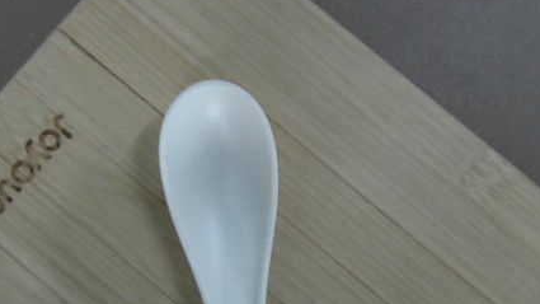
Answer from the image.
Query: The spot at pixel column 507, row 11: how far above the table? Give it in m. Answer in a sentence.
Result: It's 0.000 metres up.
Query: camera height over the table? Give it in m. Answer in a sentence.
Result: It's 0.209 metres up.
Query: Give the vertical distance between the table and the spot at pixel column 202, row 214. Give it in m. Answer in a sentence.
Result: Its height is 0.027 metres.
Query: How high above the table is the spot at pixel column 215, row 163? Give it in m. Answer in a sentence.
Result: Its height is 0.029 metres.
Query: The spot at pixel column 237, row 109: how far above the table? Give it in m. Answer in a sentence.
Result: It's 0.032 metres up.
